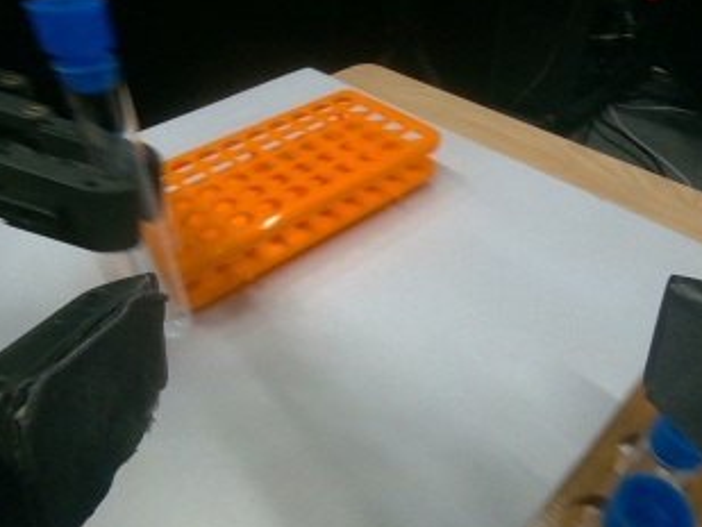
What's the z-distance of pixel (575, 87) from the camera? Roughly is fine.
155 cm

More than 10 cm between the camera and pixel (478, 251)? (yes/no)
Yes

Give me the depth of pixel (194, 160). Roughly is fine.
38 cm

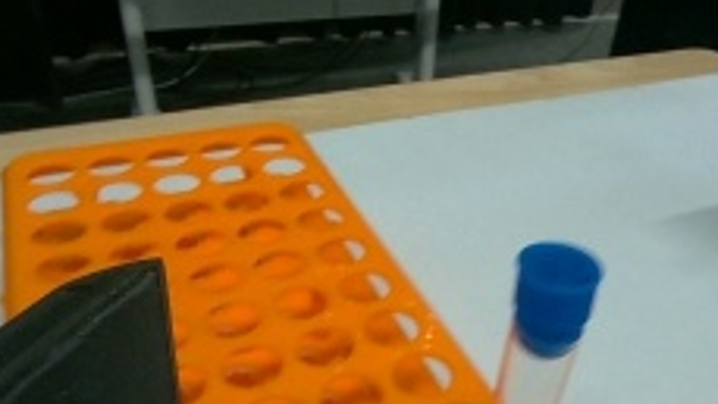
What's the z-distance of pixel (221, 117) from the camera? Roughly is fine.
50 cm

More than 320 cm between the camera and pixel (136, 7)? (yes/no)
No

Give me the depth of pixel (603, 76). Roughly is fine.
60 cm

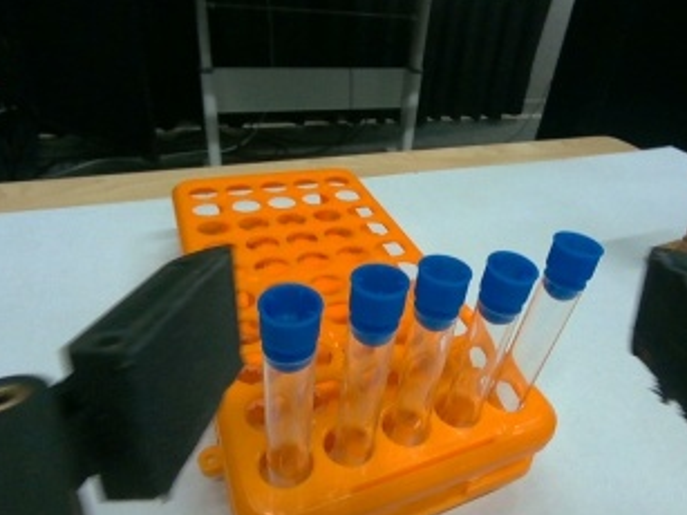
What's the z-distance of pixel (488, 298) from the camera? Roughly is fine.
15 cm

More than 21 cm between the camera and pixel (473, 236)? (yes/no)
Yes

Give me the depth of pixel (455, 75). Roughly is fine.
240 cm

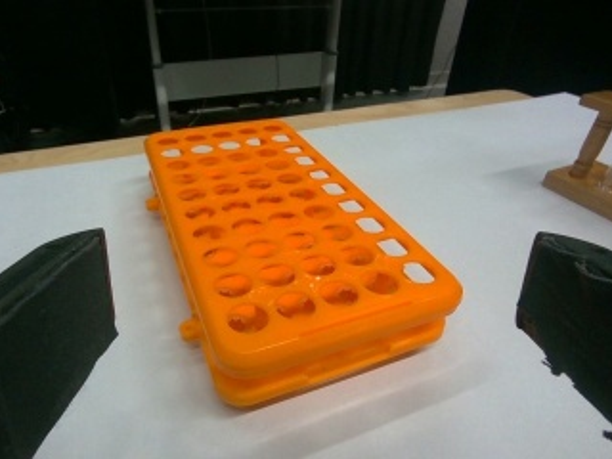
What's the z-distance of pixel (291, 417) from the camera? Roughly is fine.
19 cm

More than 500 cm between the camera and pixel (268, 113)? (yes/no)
No

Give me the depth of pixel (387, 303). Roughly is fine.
19 cm

